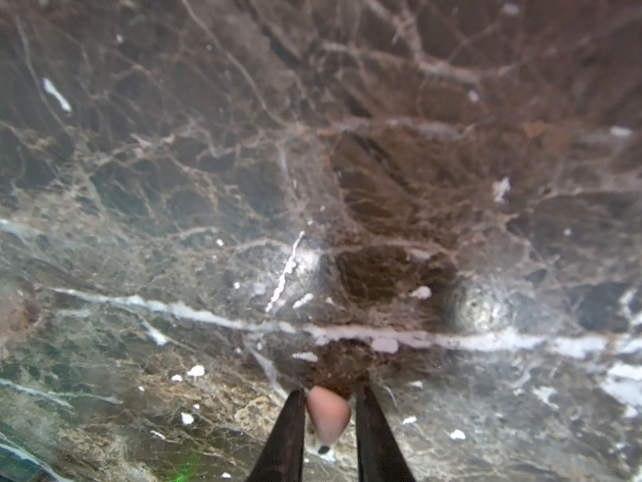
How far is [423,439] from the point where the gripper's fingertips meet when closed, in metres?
0.037

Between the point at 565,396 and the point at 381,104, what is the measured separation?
93 mm

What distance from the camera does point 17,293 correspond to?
118 mm

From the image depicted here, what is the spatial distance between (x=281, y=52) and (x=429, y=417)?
0.110m

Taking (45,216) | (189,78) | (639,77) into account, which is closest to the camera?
(639,77)

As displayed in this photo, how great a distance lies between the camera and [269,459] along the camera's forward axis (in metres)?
0.061

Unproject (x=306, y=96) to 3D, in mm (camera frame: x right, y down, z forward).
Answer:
(-3, -32, 65)

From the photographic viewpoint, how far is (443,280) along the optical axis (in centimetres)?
7.2

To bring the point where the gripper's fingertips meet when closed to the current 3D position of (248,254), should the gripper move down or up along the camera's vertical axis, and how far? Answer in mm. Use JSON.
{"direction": "up", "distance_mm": 49}

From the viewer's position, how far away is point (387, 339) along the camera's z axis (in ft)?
0.271

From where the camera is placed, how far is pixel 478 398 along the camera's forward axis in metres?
0.082

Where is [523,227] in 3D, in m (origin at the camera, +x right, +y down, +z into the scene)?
(0.049, -0.003, 0.063)

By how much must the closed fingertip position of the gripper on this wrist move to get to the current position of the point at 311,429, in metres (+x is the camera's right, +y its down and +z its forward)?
(-0.005, 0.016, 0.012)

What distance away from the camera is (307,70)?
0.064m

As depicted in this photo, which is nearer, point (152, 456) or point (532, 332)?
point (532, 332)

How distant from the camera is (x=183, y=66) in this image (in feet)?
0.229

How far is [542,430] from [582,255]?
0.183 ft

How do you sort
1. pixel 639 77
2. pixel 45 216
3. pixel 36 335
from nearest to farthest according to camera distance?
pixel 639 77
pixel 45 216
pixel 36 335

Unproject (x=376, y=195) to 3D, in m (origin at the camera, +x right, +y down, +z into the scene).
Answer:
(0.014, -0.011, 0.069)

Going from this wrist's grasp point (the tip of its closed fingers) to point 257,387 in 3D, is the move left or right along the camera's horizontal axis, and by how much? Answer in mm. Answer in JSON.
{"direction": "left", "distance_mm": 26}

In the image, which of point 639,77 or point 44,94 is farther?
point 44,94

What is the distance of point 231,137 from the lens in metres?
0.073

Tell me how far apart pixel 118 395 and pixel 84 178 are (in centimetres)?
9.7

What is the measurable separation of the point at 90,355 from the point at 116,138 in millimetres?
96

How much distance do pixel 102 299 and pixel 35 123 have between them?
0.192 feet

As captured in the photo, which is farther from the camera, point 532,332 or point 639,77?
point 532,332

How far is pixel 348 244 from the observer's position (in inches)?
2.96
